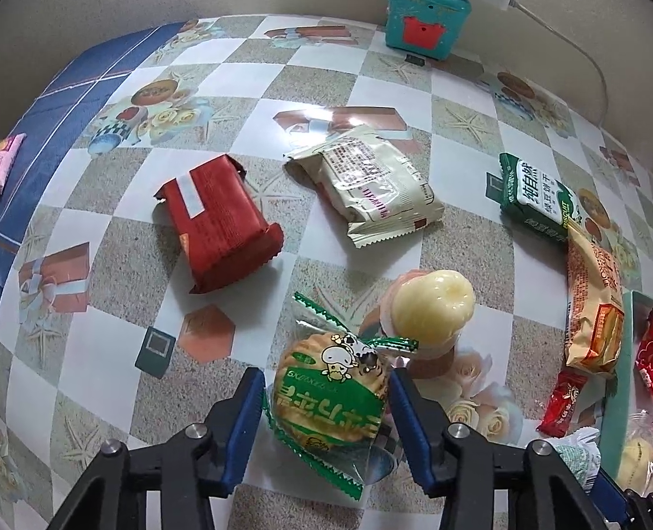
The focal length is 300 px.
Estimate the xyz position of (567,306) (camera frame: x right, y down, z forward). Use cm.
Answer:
(17.0, 2.3, 15.7)

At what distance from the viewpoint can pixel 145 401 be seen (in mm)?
123

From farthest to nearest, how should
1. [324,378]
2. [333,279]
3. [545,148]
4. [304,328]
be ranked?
1. [545,148]
2. [333,279]
3. [304,328]
4. [324,378]

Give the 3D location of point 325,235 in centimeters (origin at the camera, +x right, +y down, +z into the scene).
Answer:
(-0.1, -1.6, 16.3)

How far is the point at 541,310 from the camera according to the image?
15.4cm

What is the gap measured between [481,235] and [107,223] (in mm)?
246

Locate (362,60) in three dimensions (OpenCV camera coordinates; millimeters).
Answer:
(35, -201, 237)

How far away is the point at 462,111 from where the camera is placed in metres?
0.218

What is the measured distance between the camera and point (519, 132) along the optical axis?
217 mm

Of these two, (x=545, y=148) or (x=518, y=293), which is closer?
(x=518, y=293)

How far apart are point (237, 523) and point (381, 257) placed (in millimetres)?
164

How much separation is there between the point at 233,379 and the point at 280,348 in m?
0.029

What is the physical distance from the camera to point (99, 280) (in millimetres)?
146

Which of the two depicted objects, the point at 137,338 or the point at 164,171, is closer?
the point at 137,338

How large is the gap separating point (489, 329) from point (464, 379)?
33 millimetres

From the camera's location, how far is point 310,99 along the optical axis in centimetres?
20.7

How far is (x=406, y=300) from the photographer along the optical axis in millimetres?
126

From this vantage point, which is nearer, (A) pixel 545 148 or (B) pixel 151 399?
(B) pixel 151 399

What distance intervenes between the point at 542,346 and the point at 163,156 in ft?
0.939

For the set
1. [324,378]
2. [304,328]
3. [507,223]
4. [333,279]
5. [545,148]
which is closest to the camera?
[324,378]

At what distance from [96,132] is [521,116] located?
1.358ft

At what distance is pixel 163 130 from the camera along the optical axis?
0.192 metres

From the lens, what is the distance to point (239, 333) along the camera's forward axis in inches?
5.55
